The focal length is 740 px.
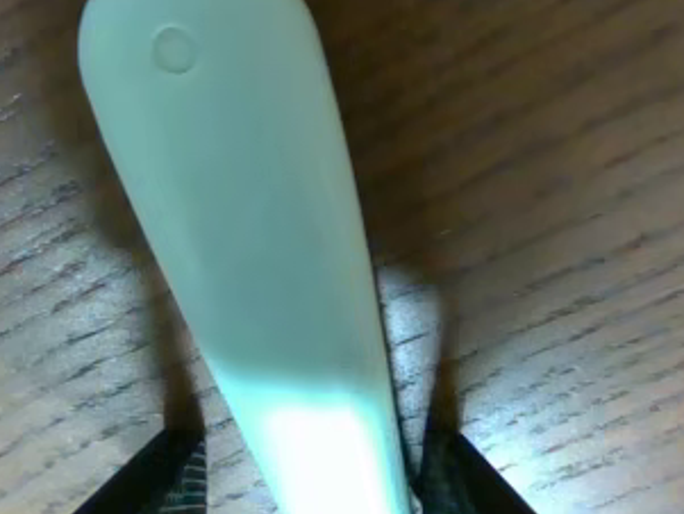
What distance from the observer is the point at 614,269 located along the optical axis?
82 millimetres

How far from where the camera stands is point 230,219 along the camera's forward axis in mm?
72

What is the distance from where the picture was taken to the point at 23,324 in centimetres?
8.4

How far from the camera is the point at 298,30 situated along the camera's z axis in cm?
6.6

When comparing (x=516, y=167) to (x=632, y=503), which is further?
(x=632, y=503)

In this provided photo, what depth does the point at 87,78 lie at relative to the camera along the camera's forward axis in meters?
0.068

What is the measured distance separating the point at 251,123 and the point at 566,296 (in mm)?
41

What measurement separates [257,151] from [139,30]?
15 millimetres

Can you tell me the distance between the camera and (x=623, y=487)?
0.099 meters

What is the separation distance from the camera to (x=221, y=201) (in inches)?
2.79

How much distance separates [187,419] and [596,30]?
0.210 feet

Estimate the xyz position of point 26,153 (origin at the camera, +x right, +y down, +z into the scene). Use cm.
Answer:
(-3.3, -1.1, 7.4)

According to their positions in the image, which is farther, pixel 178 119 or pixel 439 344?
pixel 439 344

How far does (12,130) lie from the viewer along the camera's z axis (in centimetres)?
7.3

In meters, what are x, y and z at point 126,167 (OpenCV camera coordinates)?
(-0.021, -0.009, 0.071)

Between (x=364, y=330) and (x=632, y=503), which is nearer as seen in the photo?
(x=364, y=330)

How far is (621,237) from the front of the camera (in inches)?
3.16

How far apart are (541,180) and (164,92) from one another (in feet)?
0.128

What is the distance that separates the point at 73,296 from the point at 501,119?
0.051 m

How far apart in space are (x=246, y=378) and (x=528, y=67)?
1.73 inches

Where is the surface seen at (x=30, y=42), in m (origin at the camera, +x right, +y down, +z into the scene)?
(-0.030, -0.021, 0.068)
